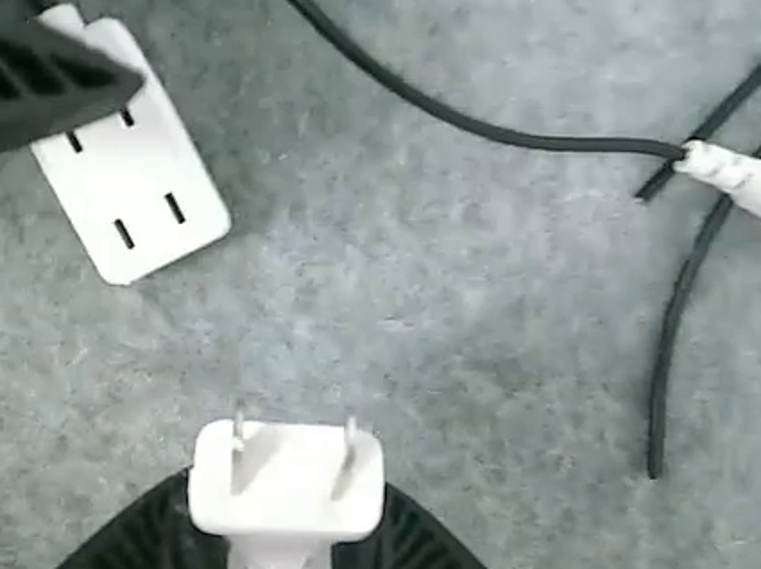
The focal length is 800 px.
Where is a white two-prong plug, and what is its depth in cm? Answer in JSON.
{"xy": [289, 491], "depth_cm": 11.0}
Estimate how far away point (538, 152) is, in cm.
19.6
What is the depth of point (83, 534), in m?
0.210
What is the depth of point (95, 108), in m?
0.090
